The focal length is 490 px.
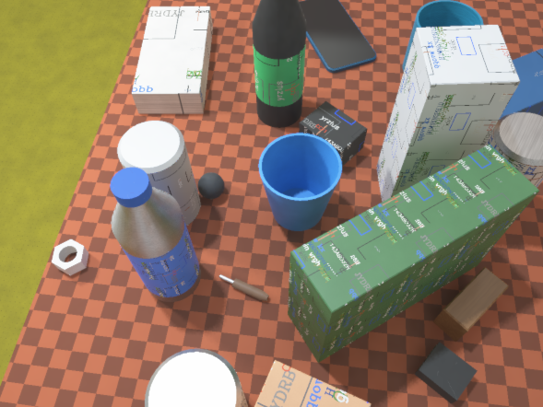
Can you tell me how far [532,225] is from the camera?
56.2 centimetres

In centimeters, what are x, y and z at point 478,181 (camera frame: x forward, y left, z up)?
(41.3, -17.2, 1.8)

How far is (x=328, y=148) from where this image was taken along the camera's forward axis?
0.519m

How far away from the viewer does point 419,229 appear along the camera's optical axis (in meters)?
0.390

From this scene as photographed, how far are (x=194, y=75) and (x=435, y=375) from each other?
454 mm

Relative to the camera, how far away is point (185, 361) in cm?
37.8

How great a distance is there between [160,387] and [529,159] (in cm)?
38.1

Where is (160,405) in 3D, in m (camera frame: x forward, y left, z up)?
(0.361, 0.083, -0.151)

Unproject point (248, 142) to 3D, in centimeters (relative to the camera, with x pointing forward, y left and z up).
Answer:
(63.1, 3.0, 7.9)

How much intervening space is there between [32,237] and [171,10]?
0.948 m

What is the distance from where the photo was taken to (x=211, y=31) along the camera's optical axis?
732 mm

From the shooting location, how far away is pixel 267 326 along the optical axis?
0.503 meters

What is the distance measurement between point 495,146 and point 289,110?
9.71 inches

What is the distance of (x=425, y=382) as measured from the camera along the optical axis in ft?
1.546

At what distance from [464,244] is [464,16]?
378 millimetres

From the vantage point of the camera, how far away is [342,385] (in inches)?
18.59

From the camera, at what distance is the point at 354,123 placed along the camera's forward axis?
594mm
